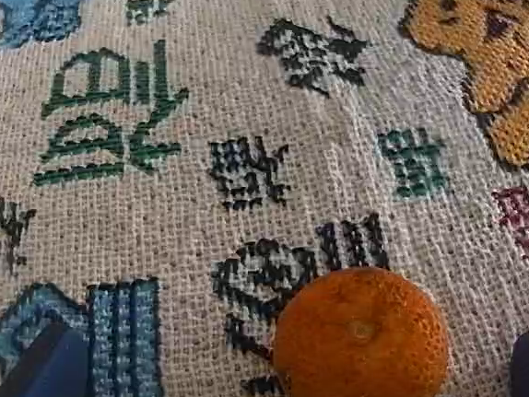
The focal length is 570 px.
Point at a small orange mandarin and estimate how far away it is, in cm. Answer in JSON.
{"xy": [358, 339], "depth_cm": 9.4}
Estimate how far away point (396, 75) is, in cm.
16.5
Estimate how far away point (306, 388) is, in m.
0.094
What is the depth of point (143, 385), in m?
0.111
